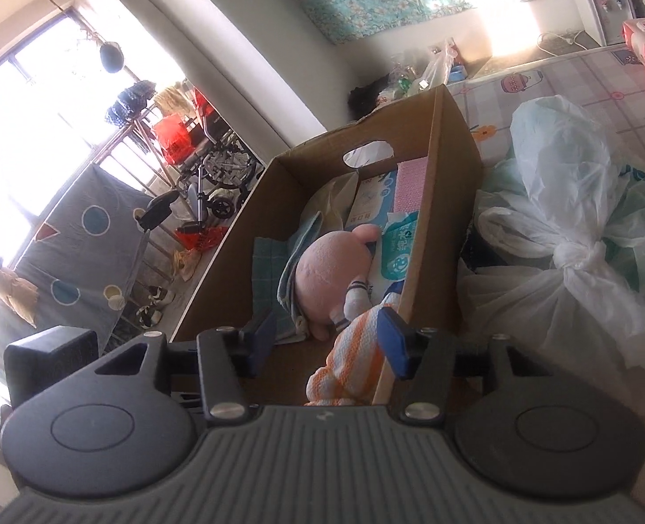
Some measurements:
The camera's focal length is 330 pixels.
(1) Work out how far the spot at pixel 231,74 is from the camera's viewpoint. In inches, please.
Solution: 56.7 in.
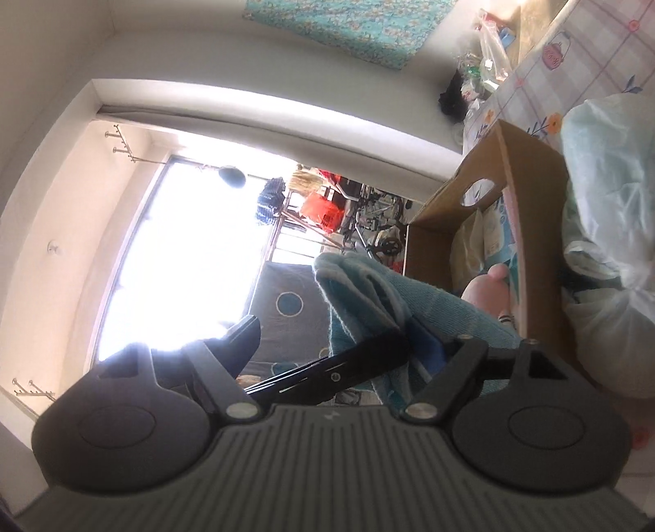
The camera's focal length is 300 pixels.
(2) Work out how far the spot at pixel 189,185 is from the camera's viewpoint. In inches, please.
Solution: 112.2 in.
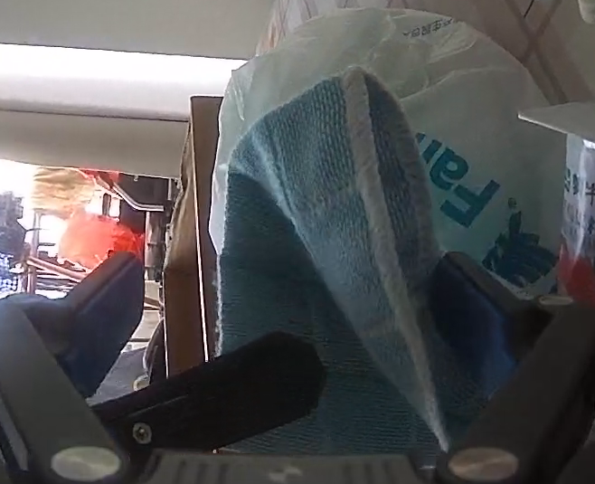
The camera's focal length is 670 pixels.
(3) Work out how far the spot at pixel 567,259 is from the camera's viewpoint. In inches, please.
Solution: 7.2 in.
